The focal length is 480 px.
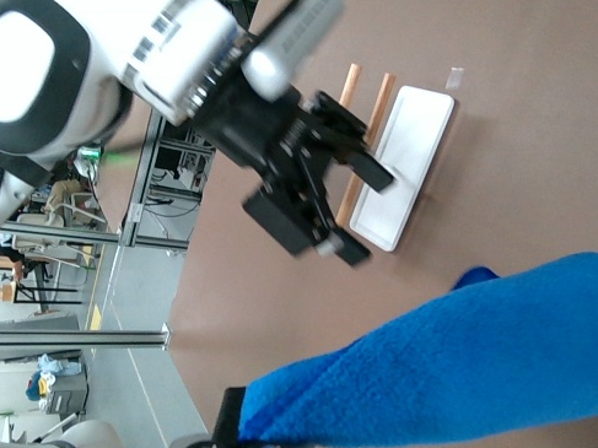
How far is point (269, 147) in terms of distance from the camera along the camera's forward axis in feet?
1.243

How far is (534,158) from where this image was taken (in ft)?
1.880

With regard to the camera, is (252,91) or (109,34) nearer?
(109,34)

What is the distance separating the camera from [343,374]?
0.466 ft

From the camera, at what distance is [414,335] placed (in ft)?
0.504

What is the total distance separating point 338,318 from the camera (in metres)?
0.810

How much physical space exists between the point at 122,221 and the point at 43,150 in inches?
66.01

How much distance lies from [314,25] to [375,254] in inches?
18.01

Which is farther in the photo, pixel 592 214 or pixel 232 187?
pixel 232 187

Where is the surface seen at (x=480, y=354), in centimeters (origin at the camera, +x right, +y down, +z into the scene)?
(5.7, 4.1, 14.9)

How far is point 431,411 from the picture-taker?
0.140 m

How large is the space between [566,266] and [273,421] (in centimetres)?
12.4

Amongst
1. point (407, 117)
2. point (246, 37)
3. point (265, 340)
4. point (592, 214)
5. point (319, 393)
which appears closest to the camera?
point (319, 393)

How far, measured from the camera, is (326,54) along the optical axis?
3.051ft

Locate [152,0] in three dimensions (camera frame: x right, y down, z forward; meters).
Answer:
(-0.101, -0.154, 0.329)

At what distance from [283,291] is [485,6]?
0.592 meters

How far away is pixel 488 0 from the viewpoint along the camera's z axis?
25.71 inches

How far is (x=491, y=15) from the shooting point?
2.121ft

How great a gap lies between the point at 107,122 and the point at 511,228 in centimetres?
47.0

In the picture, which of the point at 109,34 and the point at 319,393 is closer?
the point at 319,393

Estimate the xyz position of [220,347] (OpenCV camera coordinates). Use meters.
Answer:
(-0.189, 0.298, 1.125)

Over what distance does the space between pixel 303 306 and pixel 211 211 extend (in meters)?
0.471

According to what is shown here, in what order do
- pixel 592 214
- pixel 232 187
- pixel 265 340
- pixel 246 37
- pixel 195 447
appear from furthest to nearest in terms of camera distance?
pixel 232 187, pixel 265 340, pixel 592 214, pixel 246 37, pixel 195 447
